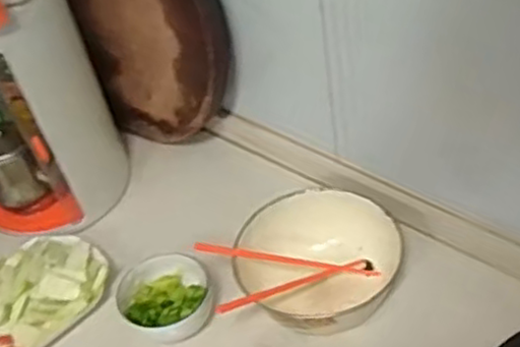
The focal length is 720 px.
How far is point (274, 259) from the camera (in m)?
0.89
